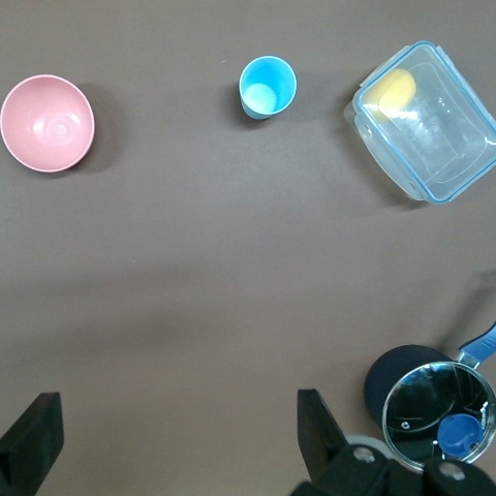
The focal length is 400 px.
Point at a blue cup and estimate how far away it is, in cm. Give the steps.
Position in the image: (268, 87)
Edges: (260, 57), (274, 115)
Size in pixels = √((274 − 260)² + (115 − 57)²) = 60 px
Physical size ≈ 8.5 cm
Distance = focal length × physical size ÷ size in pixels = 400 × 8.5 ÷ 60 = 56.7 cm
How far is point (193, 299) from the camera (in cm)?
64.5
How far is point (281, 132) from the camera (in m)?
0.616
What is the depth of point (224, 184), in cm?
62.5
